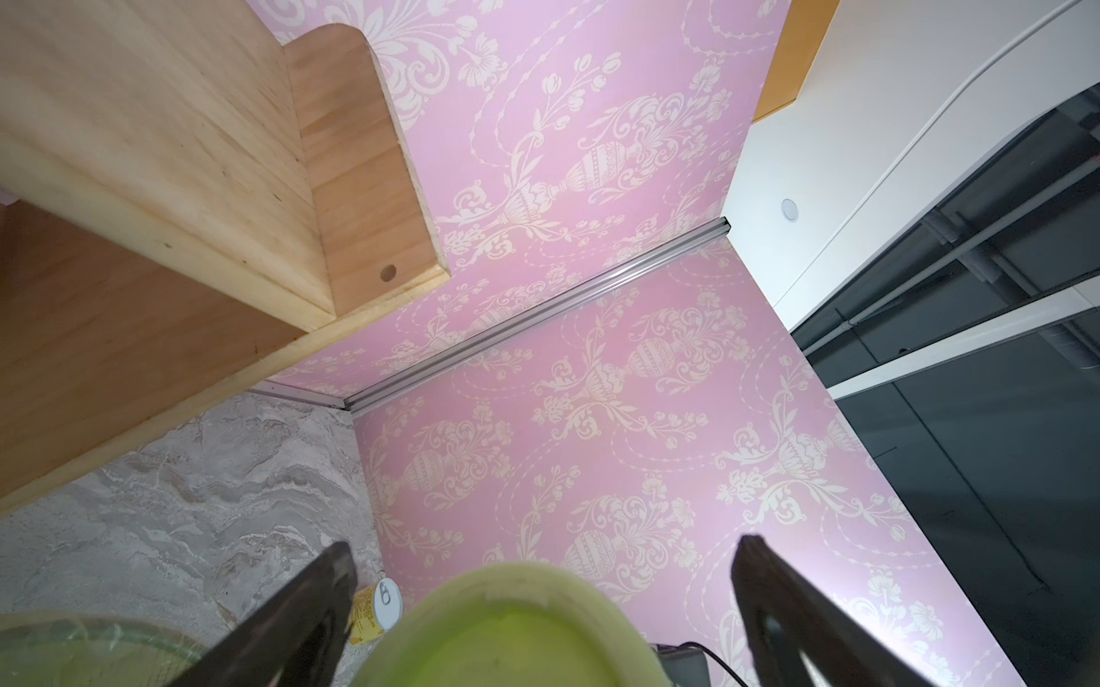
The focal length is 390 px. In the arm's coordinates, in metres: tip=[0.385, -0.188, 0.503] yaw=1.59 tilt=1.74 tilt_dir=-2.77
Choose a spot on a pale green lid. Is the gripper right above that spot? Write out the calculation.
Pale green lid: at (507, 631)
Where the gripper would land: (532, 562)
Error right in the image ≈ 0.005 m (measured in the arm's xy plane; from this camera angle, the point appears left of the landing spot)
Error up in the image ≈ -0.010 m
Image right, in the arm's axes = (cos(yaw), sin(yaw)) = (cos(1.59), sin(1.59)) = (-0.019, 1.000)
Image up, in the arm's axes = (-sin(yaw), cos(yaw)) = (-1.000, -0.019)
Move = error right × image right + error up × image up = 0.005 × (-0.019, 1.000) + (-0.010) × (-1.000, -0.019) = (0.010, 0.005) m
Target = tip + move = (0.385, -0.188) + (0.010, 0.005) = (0.395, -0.183) m
Distance to move = √(0.010² + 0.005²) = 0.011 m
Lined up (within 0.02 m)? 0.011 < 0.02, so yes
